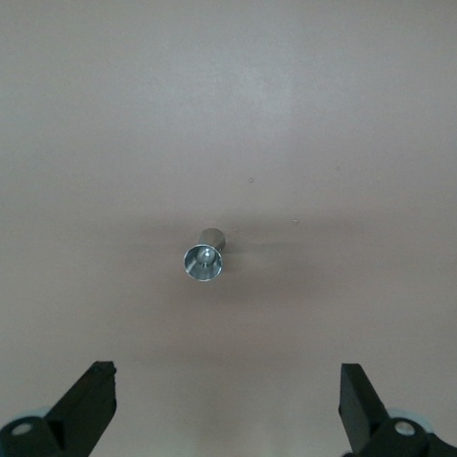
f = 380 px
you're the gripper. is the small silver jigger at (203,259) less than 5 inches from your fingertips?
Nope.
